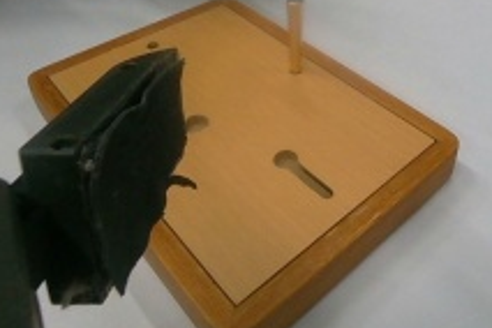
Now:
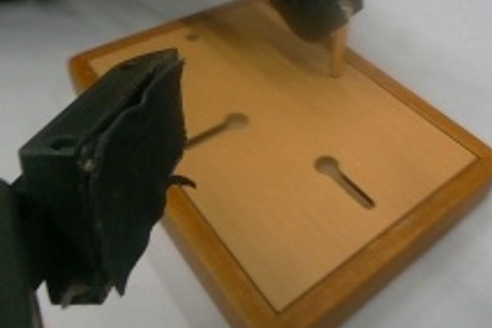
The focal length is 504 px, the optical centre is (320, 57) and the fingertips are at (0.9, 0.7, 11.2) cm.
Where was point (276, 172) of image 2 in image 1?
[235, 169]
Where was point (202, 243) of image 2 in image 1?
[161, 243]
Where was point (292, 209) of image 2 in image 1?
[251, 204]
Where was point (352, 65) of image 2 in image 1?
[311, 60]
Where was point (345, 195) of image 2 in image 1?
[304, 186]
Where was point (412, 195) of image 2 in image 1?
[370, 182]
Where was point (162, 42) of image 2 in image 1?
[126, 52]
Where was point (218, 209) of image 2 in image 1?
[177, 208]
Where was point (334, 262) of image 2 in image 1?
[292, 252]
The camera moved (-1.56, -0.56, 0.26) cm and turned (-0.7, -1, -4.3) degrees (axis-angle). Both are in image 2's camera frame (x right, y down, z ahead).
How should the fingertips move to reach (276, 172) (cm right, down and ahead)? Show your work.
In image 1: (235, 169)
Lens distortion: small
With the camera's turn undone = (235, 169) rotated by (0.7, 1, 4.3) degrees = (236, 156)
Disparity in x = 236 - 276 = -40 px
Pixels from centre = 236 - 320 = -84 px
Depth = (focal length * move right - pixels from centre * move ahead) / disparity = (504 * (-1.56) - (-84) * 0.26) / (-40) = (-786.24 - (-21.84)) / (-40) = -764.4 / (-40) = 19.1 cm
Right of the camera = (x - centre x) * depth / focal length = (276 - 320) * 19.1 / 504 = -1.7 cm
Down from the camera = (y - centre y) * depth / focal length = (172 - 57) * 19.1 / 504 = 4.4 cm
Offset = (right, down, depth) - fingertips = (-1.7, 4.4, 19.1) - (0.9, 0.7, 11.2) = (-2.6, 3.7, 7.9) cm
Is that point where the fingertips would close? no
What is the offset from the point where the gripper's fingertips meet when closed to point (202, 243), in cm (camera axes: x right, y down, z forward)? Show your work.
In image 1: (161, 243)
Lens distortion: small
With the camera's turn undone = (161, 243) rotated by (0.7, 1, 4.3) degrees = (158, 223)
Disparity in x = 158 - 202 = -44 px
Pixels from centre = 158 - 320 = -162 px
Depth = (focal length * move right - pixels from centre * move ahead) / disparity = (504 * (-1.56) - (-162) * 0.26) / (-44) = (-786.24 - (-42.12)) / (-44) = -744.12 / (-44) = 16.9 cm
Right of the camera = (x - centre x) * depth / focal length = (202 - 320) * 16.9 / 504 = -4.0 cm
Down from the camera = (y - centre y) * depth / focal length = (243 - 57) * 16.9 / 504 = 6.2 cm
Offset = (right, down, depth) - fingertips = (-4.0, 6.2, 16.9) - (0.9, 0.7, 11.2) = (-4.9, 5.5, 5.7) cm
Is that point where the fingertips would close? no
